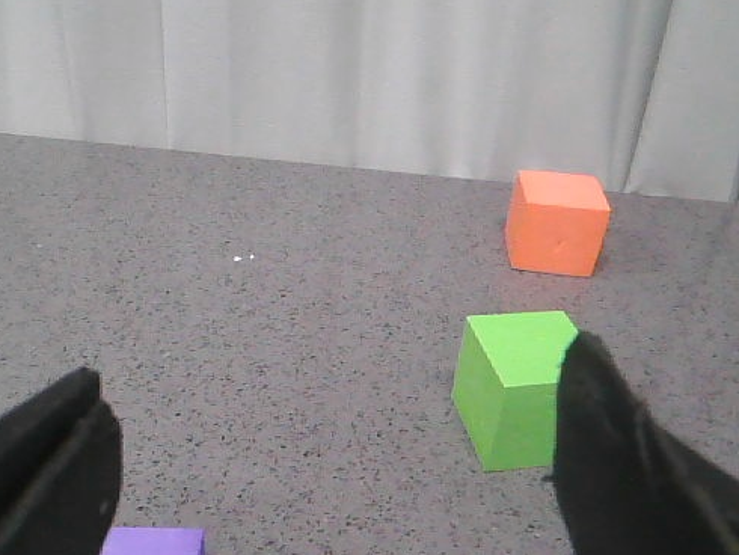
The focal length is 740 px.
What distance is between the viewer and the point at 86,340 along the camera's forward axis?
18.63 inches

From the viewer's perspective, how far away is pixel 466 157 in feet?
2.336

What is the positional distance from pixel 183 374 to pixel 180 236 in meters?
0.168

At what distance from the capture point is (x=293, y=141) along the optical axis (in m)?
0.711

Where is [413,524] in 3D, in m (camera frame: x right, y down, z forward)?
(0.022, 0.124, 0.377)

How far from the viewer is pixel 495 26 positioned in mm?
643

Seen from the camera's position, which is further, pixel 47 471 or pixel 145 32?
pixel 145 32

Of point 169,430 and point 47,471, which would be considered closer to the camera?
point 47,471

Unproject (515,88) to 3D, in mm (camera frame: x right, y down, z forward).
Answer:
(132, -172, 672)

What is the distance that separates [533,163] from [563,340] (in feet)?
1.104

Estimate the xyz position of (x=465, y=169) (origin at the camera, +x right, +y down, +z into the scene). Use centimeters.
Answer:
(9.3, -10.5, 71.9)

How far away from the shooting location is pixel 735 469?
426 mm

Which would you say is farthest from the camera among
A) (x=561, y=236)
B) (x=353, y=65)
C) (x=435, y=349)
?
(x=353, y=65)

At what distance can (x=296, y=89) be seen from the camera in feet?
2.241

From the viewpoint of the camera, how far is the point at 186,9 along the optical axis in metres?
0.648

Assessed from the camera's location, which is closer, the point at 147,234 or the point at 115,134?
the point at 147,234

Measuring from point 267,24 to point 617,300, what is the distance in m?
0.378

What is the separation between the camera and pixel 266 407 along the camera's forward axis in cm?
43.5

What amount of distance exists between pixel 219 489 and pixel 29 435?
1.045 ft

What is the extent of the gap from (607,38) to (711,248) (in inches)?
7.91

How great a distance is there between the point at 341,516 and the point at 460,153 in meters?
0.423

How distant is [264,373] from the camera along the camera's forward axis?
1.510 ft

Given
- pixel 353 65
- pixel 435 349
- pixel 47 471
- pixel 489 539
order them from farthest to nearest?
pixel 353 65 > pixel 435 349 > pixel 489 539 > pixel 47 471
